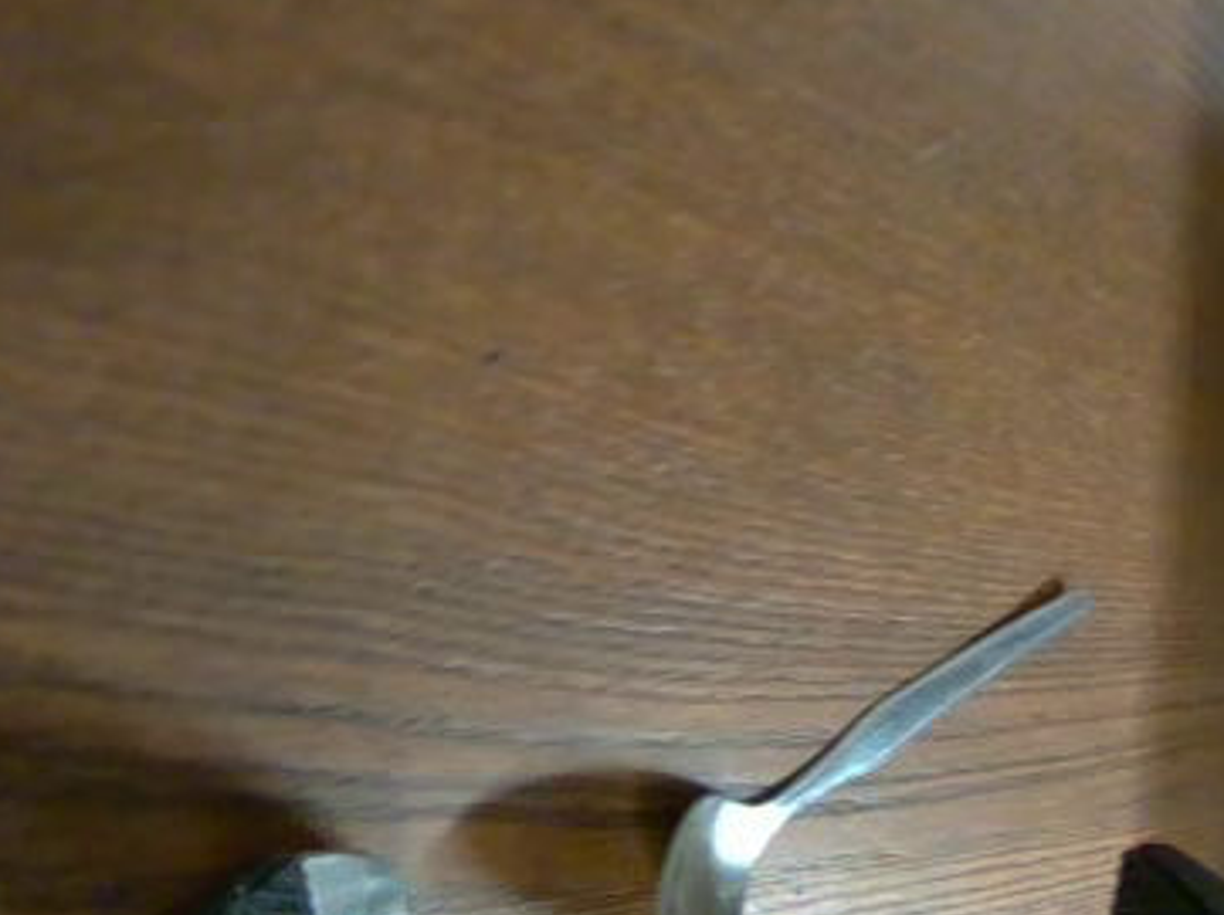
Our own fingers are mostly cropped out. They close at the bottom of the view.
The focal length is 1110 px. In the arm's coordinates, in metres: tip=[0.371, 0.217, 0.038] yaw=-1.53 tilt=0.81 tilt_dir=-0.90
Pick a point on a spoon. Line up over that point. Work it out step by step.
Spoon: at (727, 831)
Going straight down, the gripper lands at: (428, 781)
Offset right in the picture: about 0.049 m
Offset up in the picture: about -0.015 m
Picture right, in the arm's axes = (cos(yaw), sin(yaw)) = (cos(-1.53), sin(-1.53)) = (0.041, -0.999)
Picture up, in the arm's axes = (-sin(yaw), cos(yaw)) = (0.999, 0.041)
Move = offset right * picture right + offset up * picture up = 0.049 * (0.041, -0.999) + (-0.015) * (0.999, 0.041) = (-0.013, -0.050) m
Goal = tip + move = (0.371, 0.217) + (-0.013, -0.050) = (0.358, 0.167) m
Length of the move = sqrt((-0.013)^2 + (-0.050)^2) = 0.052 m
Lined up already (within 0.02 m)? 0.052 >= 0.02, so no
